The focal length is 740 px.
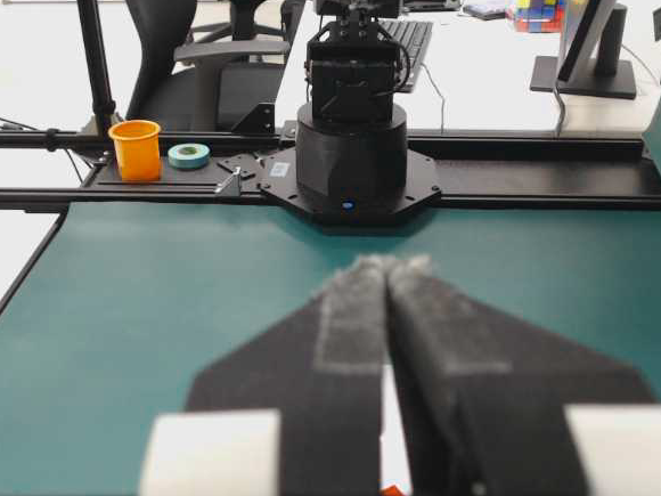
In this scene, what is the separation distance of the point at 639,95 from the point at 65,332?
962 millimetres

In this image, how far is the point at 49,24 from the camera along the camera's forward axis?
3.346 meters

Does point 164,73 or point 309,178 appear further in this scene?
point 164,73

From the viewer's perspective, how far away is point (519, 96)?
115.3 cm

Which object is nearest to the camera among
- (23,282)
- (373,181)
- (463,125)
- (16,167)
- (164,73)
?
(23,282)

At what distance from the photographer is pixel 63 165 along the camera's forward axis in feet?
3.025

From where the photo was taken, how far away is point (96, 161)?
0.924 metres

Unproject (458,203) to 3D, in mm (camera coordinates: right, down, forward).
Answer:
(144, -50, 834)

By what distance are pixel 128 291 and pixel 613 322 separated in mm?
435

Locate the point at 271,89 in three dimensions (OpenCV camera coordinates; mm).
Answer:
(-137, -371, 1740)

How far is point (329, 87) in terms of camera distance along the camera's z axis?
723 mm

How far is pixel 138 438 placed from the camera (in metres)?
0.517

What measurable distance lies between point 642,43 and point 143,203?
3.525ft

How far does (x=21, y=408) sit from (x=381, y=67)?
1.414 ft

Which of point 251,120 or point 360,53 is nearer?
point 360,53

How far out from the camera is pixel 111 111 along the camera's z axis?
3.145 feet

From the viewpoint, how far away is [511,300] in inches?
26.51

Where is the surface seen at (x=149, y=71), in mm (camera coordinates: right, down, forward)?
(-396, -388, 1630)

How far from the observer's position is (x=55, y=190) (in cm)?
83.9

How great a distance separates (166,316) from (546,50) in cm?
102.2

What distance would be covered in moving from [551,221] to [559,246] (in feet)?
0.183

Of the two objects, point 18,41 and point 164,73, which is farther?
point 18,41

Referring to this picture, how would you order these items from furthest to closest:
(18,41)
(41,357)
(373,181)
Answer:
(18,41) → (373,181) → (41,357)
